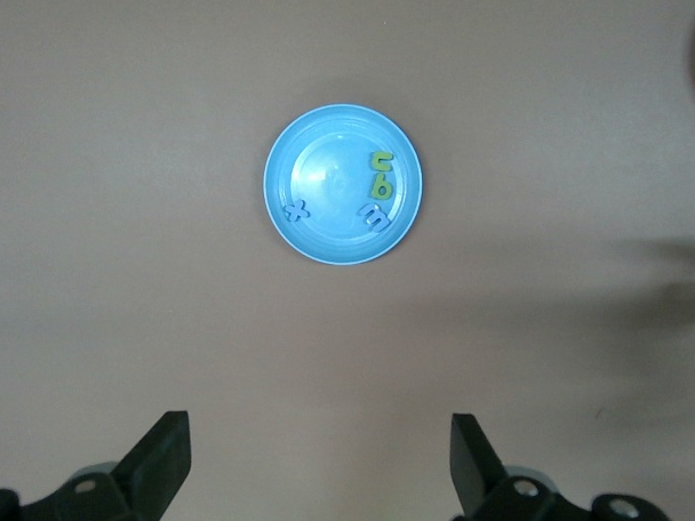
**Tell me the distance from the viewpoint to the spot at pixel <126, 352>.
(1) 171 millimetres
(2) 407 millimetres
(3) 264 millimetres
(4) 627 millimetres**
4

**How far back from the lens is the spot at pixel <654, 382>?
(1) 1212 millimetres
(2) 858 millimetres
(3) 608 millimetres**
3

**how far is the spot at pixel <126, 352> from the spot at pixel <654, 382> in real life
(1) 382 millimetres
(2) 746 millimetres**
2

**What's the distance from my viewpoint to the spot at pixel <352, 97>?
(1) 1475 millimetres
(2) 913 millimetres
(3) 565 millimetres**
3

**The spot at pixel <352, 97> and the spot at pixel <481, 50>: distance?
(1) 52 millimetres
(2) 169 millimetres
(3) 77 millimetres
(4) 114 millimetres**
2

